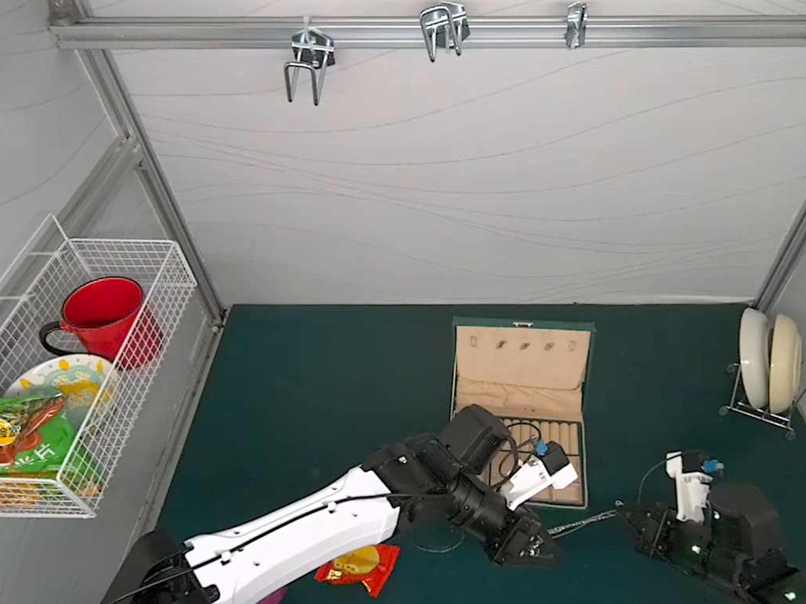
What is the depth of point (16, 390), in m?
0.643
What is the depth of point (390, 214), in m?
1.088
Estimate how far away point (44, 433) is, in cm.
56.8
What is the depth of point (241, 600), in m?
0.449
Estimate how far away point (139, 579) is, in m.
0.434
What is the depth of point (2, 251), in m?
0.693
